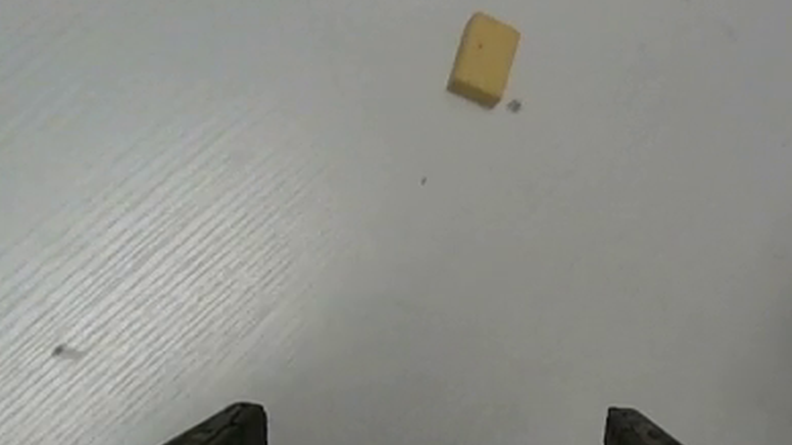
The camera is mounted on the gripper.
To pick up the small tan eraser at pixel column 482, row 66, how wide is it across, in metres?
Approximately 0.02 metres
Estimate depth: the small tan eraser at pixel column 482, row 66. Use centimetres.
Approximately 33 centimetres
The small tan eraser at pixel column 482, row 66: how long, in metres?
Approximately 0.04 metres
